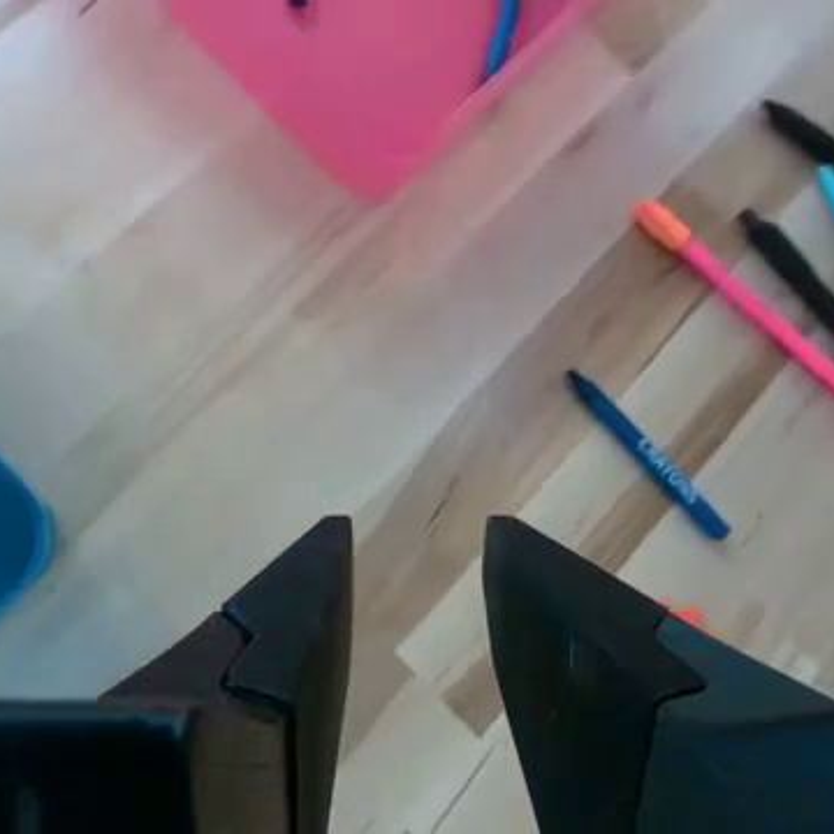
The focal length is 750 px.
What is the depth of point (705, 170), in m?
0.324
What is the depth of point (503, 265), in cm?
30.1
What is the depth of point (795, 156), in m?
0.333
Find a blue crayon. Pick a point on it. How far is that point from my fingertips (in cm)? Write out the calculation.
Where the fingertips would meet: pixel (431, 555), depth: about 11.0 cm
Blue crayon: pixel (647, 452), depth: about 29.5 cm
Forward = object depth - fingertip depth = 29.5 - 11.0 = 18.5 cm
Right of the fingertips: about 10.2 cm
Down from the fingertips: about -0.8 cm
Total distance = sqrt(forward^2 + right^2 + down^2) = sqrt(18.5^2 + 10.2^2 + (-0.8)^2) = 21.1 cm
